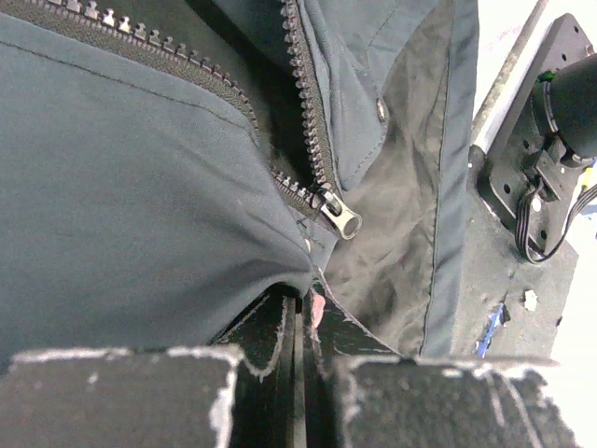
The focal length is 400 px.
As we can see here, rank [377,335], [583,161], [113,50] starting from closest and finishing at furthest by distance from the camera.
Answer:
[113,50], [377,335], [583,161]

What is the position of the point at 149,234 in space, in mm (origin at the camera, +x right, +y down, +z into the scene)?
(-46, 3, 124)

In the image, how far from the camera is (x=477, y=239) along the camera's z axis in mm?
219

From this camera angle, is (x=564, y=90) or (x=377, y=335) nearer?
(x=377, y=335)

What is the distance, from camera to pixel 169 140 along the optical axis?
12.7 cm

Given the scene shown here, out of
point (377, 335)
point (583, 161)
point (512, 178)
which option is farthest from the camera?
point (583, 161)

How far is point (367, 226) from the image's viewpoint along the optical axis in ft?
0.583

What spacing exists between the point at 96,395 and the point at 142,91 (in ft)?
0.366

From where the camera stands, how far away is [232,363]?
3.3cm

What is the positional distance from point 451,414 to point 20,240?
11.7cm

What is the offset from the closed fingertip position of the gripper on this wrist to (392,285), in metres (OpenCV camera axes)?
(0.041, 0.008, 0.031)

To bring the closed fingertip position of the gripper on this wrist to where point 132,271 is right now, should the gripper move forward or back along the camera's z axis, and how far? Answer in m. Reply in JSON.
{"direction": "back", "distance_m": 0.028}

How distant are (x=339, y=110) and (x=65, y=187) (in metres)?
0.098

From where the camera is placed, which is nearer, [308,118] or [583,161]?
[308,118]

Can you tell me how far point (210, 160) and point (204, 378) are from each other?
106 mm

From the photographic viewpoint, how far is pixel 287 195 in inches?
5.85

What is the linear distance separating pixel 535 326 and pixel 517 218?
0.207ft

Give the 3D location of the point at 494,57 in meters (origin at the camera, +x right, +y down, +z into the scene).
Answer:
(0.131, -0.111, 0.264)

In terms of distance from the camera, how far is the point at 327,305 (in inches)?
4.13

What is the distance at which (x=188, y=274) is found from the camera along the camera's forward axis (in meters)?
0.127

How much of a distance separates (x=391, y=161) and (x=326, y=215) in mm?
57

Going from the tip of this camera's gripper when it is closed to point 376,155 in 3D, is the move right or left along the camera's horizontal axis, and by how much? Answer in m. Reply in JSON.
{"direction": "right", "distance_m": 0.034}

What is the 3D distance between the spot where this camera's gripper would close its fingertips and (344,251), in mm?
29

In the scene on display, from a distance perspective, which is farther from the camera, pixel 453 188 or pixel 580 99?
pixel 580 99

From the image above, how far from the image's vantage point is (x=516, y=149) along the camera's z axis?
240 mm

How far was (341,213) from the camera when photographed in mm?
159

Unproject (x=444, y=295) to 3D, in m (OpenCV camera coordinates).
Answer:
(0.072, 0.035, 0.196)
